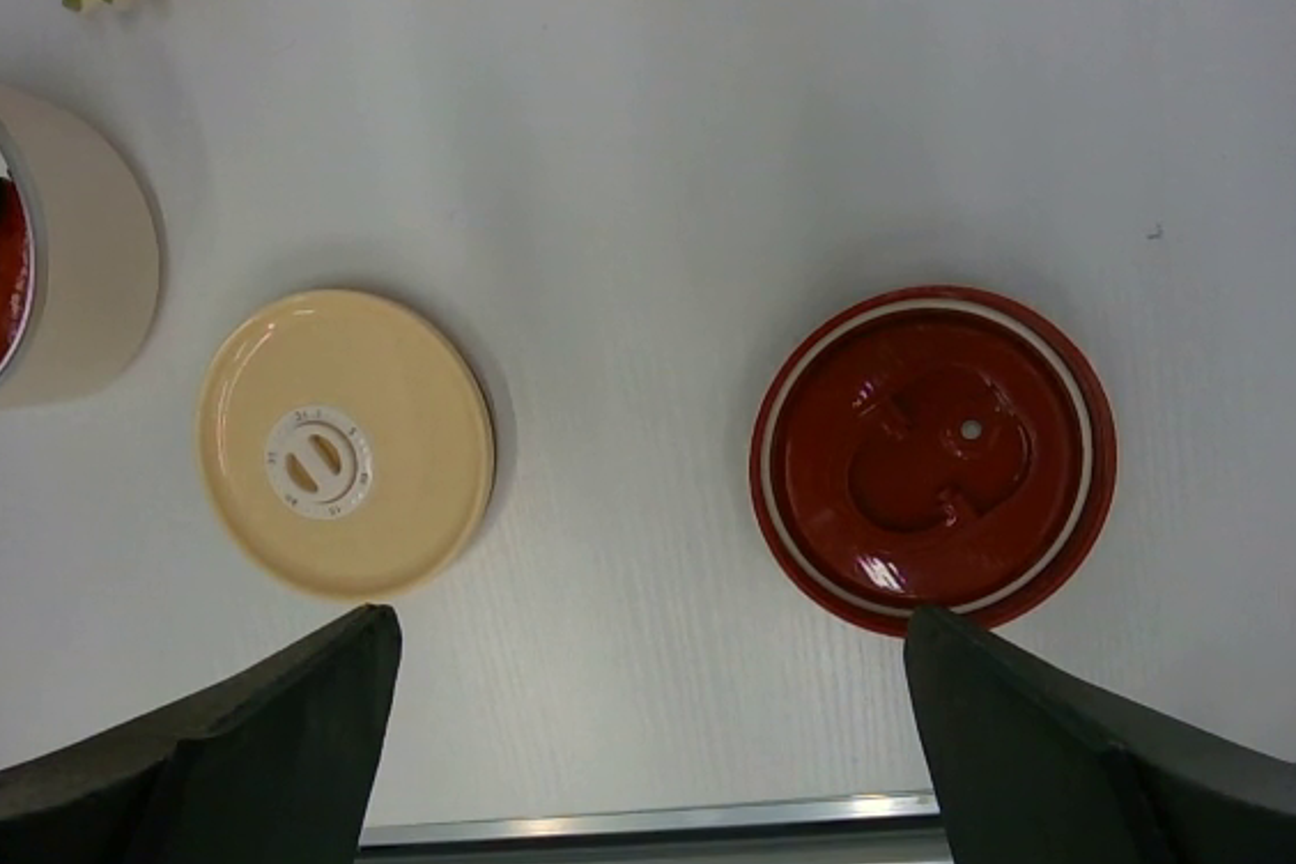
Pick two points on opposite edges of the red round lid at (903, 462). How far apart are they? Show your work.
Physical span ≈ 11.6 cm
Opposite edges: (753, 480), (1113, 437)
Apparent span = √((1113 − 753)² + (480 − 437)²) = 363 px
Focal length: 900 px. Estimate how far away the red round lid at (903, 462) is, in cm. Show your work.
Depth = focal length × physical span ÷ apparent span = 900 × 11.6 ÷ 363 = 28.8 cm
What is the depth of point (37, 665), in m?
0.379
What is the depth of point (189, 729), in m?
0.092
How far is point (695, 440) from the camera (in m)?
0.318
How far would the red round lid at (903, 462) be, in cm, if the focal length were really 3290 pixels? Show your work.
Depth = focal length × physical span ÷ apparent span = 3290 × 11.6 ÷ 363 = 105.1 cm
